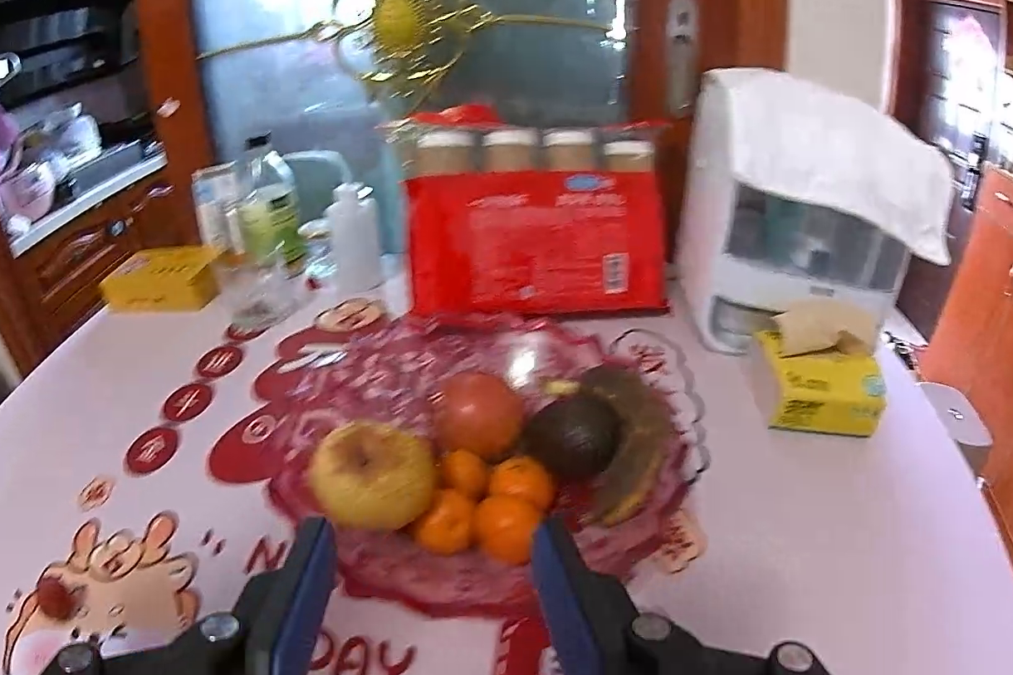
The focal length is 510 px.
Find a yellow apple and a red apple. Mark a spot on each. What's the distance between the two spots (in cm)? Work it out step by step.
Yellow apple: pixel (371, 476), depth: about 27.2 cm
Red apple: pixel (479, 413), depth: about 35.3 cm
Gap across the image: about 7.3 cm
Depth gap = 35.3 - 27.2 = 8.1 cm
Distance = sqrt(gap across the image^2 + depth gap^2) = sqrt(7.3^2 + 8.1^2) = 10.9 cm
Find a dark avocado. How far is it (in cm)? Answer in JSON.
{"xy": [570, 438], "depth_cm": 32.0}
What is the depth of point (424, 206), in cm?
47.5
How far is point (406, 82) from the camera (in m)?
0.556
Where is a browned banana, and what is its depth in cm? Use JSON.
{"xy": [639, 445], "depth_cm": 29.1}
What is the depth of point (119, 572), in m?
0.312
